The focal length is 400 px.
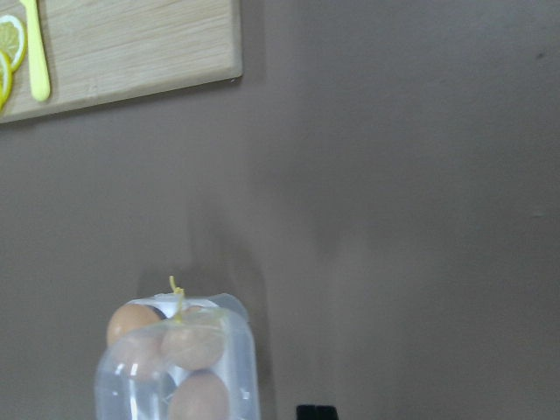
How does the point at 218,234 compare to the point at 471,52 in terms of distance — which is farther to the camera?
the point at 218,234

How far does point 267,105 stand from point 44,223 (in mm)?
269

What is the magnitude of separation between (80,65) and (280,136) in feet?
0.679

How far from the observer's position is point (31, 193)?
1.376 feet

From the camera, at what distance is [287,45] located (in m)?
0.304

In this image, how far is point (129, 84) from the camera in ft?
1.133

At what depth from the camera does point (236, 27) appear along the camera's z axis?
12.21 inches

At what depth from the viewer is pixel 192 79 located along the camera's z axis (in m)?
0.323

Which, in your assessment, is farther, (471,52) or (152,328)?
(152,328)

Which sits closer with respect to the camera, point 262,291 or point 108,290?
point 262,291

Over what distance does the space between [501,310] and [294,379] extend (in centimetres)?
15.2

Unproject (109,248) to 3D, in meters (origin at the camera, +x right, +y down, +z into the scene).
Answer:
(-0.159, 0.037, 0.377)

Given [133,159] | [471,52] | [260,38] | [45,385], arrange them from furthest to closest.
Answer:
1. [45,385]
2. [133,159]
3. [260,38]
4. [471,52]

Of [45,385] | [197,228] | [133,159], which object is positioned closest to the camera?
[197,228]

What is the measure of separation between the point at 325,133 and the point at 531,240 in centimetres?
14.8

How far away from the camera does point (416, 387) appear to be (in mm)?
269

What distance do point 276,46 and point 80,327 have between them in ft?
1.039

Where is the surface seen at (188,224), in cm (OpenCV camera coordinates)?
(-7.8, 1.3, 34.1)

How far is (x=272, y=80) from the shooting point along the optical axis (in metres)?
0.309

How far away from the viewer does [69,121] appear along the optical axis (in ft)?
1.302

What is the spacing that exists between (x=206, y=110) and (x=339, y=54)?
117 millimetres

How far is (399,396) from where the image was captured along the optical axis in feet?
0.897

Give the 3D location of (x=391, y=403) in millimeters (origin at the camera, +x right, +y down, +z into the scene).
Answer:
(75, 133, 275)
